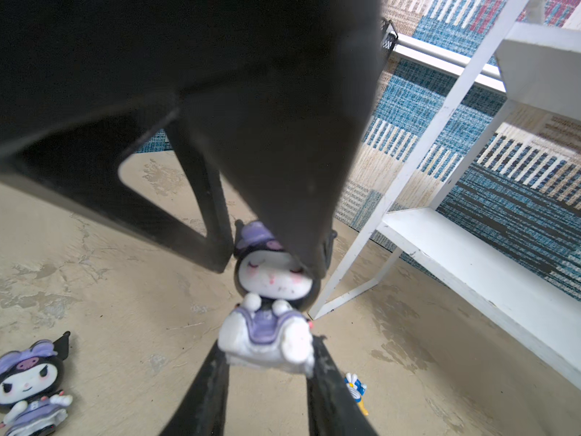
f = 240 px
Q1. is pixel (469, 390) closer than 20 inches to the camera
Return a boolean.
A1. true

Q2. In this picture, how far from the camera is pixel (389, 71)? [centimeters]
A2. It's 57.0 centimeters away.

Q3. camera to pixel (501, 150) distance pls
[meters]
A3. It's roughly 0.539 meters from the lens.

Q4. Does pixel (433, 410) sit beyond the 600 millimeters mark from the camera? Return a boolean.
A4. false

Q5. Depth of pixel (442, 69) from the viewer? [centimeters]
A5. I'd say 49.9 centimeters.

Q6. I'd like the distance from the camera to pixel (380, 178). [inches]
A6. About 25.1 inches.

